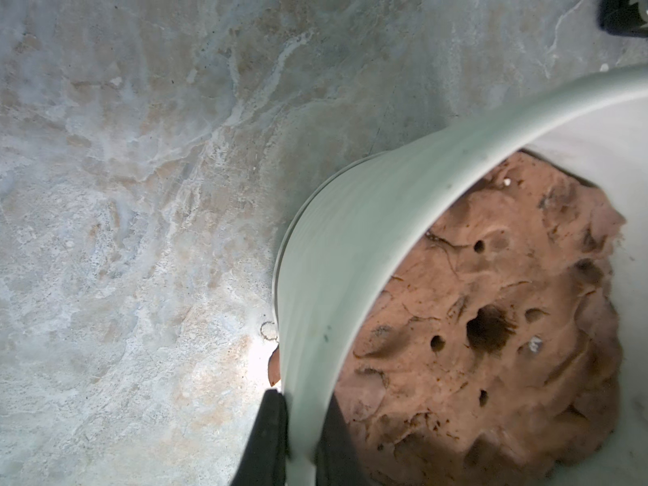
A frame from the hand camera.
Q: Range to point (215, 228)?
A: around 8.6 inches
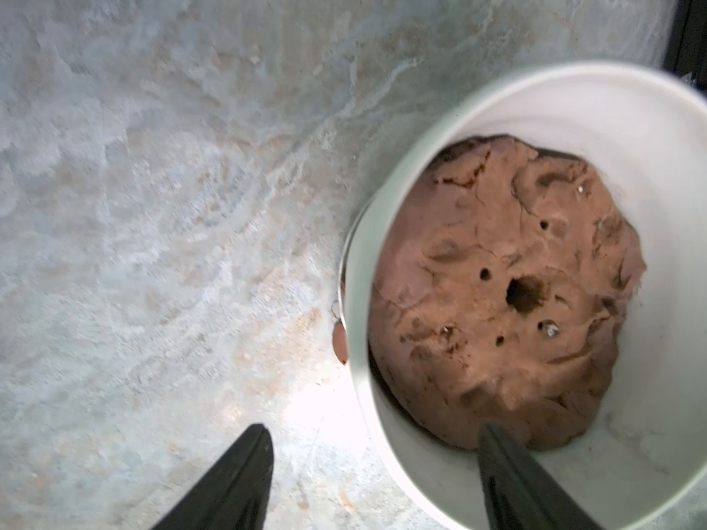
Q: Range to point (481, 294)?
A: around 6.7 inches
